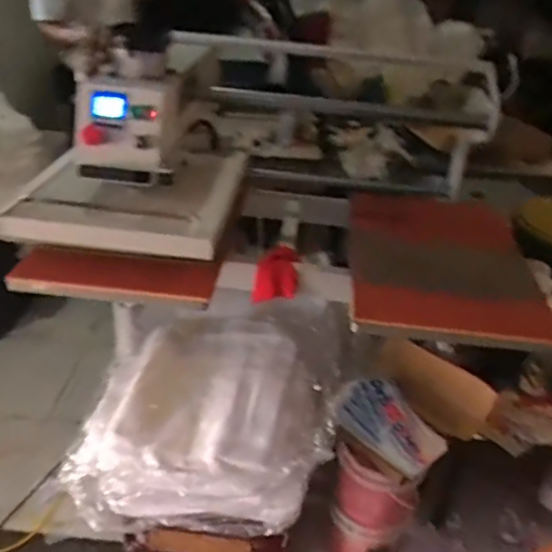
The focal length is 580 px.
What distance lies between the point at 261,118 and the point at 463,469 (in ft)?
4.30

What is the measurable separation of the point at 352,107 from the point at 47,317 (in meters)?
1.42

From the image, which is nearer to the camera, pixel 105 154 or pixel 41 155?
pixel 105 154

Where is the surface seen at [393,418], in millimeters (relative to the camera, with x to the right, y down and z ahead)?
(288, 348, 1411)

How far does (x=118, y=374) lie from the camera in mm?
1484

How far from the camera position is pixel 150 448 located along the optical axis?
4.003 feet

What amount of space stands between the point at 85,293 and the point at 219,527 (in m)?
0.63

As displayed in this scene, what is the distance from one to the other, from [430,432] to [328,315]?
0.54m

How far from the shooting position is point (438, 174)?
2.13 m

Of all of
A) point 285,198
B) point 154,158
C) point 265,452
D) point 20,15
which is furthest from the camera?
point 20,15

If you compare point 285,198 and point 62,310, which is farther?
point 62,310

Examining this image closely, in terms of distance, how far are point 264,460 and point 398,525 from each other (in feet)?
1.67

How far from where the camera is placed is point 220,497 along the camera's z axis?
1248 mm

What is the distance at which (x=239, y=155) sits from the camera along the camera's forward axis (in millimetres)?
1502

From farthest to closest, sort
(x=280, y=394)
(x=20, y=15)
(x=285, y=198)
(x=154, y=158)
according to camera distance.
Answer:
(x=20, y=15) > (x=285, y=198) > (x=280, y=394) > (x=154, y=158)

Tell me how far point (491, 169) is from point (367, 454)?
1711mm

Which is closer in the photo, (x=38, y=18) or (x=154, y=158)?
(x=154, y=158)

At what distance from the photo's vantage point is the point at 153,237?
1094mm

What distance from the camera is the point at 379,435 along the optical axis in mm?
1361

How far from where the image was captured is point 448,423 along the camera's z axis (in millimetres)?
1445

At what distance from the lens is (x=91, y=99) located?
1.10 m

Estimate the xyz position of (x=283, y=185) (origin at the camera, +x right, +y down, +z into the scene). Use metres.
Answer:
(0.028, -0.330, 2.107)

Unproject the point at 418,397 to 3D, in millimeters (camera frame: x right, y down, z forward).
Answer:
(366, 312, 1486)
